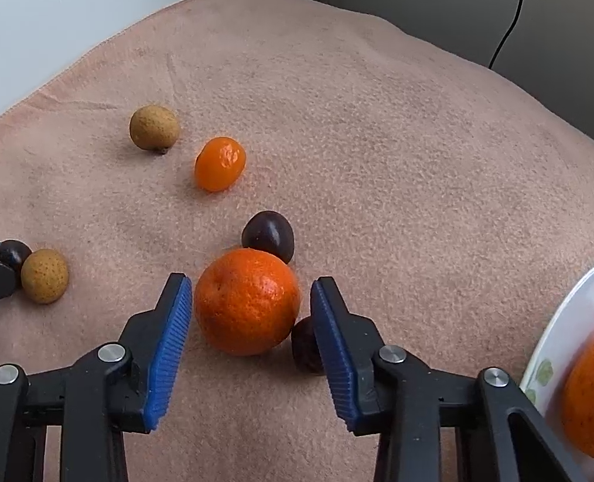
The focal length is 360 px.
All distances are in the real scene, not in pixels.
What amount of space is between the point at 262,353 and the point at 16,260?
0.428 feet

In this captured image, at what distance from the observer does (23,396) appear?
0.188 ft

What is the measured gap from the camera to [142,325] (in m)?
0.089

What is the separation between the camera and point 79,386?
0.062m

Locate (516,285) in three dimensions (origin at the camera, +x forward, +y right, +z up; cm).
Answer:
(14.7, 10.4, -2.4)

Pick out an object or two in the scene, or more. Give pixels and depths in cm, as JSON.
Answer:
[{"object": "mandarin", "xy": [246, 302], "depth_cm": 12.1}, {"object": "cloth", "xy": [392, 152], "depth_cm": 18.6}]

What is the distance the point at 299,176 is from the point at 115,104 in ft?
0.492

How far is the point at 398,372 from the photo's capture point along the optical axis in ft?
0.256

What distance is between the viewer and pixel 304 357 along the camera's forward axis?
130 mm

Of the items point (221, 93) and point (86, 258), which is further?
point (221, 93)

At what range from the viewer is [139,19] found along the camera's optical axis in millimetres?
263

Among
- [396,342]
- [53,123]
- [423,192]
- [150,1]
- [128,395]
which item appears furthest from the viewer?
[150,1]

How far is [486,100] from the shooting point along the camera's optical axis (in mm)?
203

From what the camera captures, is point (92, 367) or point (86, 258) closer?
point (92, 367)

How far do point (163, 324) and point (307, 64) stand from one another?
0.665 feet

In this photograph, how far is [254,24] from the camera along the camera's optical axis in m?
0.258

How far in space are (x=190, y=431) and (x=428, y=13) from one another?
0.437 metres

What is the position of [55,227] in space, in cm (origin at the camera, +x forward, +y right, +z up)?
(17.1, -13.5, 0.4)
